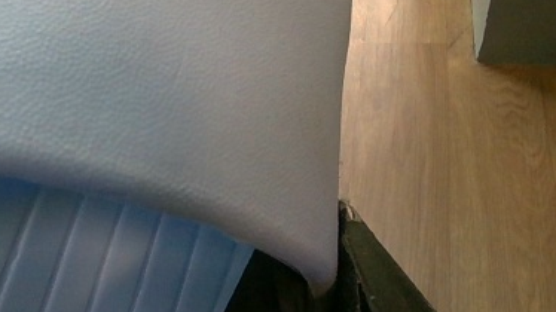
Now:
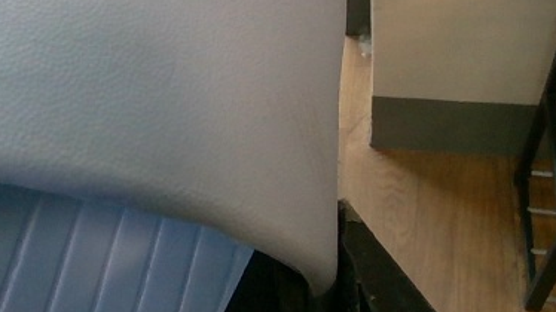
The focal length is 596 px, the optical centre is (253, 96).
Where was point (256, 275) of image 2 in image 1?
on the gripper
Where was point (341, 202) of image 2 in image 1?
on the gripper
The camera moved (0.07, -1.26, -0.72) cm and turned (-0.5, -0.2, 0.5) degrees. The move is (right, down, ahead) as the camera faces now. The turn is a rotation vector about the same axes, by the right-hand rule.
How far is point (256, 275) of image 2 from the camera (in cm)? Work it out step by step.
In image 1: it moves with the camera, so can't triangulate
Depth ≈ 7.4 cm
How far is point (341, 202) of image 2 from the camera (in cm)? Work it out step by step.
In image 1: it moves with the camera, so can't triangulate
Depth ≈ 9.3 cm
